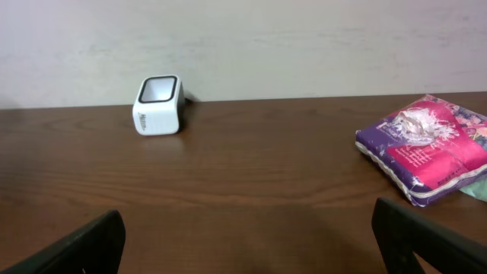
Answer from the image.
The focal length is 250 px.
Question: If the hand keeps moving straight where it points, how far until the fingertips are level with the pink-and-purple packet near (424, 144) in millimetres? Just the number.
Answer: 193

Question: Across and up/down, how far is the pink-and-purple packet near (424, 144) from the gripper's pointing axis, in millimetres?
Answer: right 219; down 60

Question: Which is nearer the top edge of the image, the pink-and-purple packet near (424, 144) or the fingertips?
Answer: the pink-and-purple packet near (424, 144)

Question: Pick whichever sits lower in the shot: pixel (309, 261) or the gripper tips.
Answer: pixel (309, 261)

